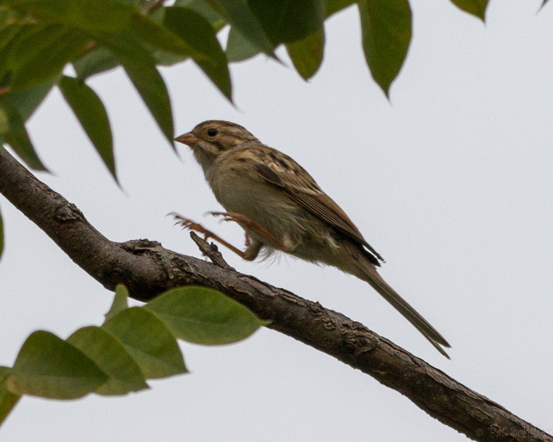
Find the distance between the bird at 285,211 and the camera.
Approximately 45.2cm
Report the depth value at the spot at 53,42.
Approximately 21.5cm
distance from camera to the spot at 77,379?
Approximately 21.6cm
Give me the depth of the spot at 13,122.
Approximately 21.6cm
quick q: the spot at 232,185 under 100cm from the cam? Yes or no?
Yes
